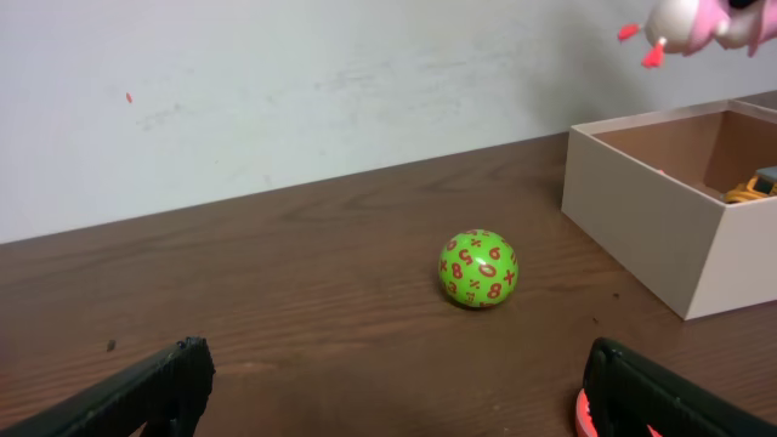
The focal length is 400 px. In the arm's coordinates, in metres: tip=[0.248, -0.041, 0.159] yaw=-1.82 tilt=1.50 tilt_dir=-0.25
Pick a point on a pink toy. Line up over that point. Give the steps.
Pink toy: at (686, 23)
Spot straight below the gripper: below the picture
Gap right in the picture: about 0.234 m
Gap up in the picture: about 0.271 m
Picture right, in the arm's axes = (cos(yaw), sin(yaw)) = (cos(-1.82), sin(-1.82)) = (-0.247, -0.969)
Picture up, in the arm's axes = (-sin(yaw), cos(yaw)) = (0.969, -0.247)
Move = gap right * picture right + gap up * picture up = 0.234 * (-0.247, -0.969) + 0.271 * (0.969, -0.247) = (0.205, -0.294) m
Target = tip + move = (0.248, -0.041) + (0.205, -0.294) = (0.453, -0.335) m
Length of the move = sqrt(0.205^2 + (-0.294)^2) = 0.358 m
Already lined up (within 0.02 m)? 0.358 >= 0.02, so no
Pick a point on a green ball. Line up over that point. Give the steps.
Green ball: at (478, 261)
Spot straight below the gripper: below the picture
Gap right in the picture: about 0.057 m
Gap up in the picture: about 0.185 m
Picture right, in the arm's axes = (cos(yaw), sin(yaw)) = (cos(-1.82), sin(-1.82)) = (-0.247, -0.969)
Picture up, in the arm's axes = (-sin(yaw), cos(yaw)) = (0.969, -0.247)
Move = gap right * picture right + gap up * picture up = 0.057 * (-0.247, -0.969) + 0.185 * (0.969, -0.247) = (0.165, -0.101) m
Target = tip + move = (0.248, -0.041) + (0.165, -0.101) = (0.413, -0.142) m
Length of the move = sqrt(0.165^2 + (-0.101)^2) = 0.193 m
Already lined up (within 0.02 m)? 0.193 >= 0.02, so no
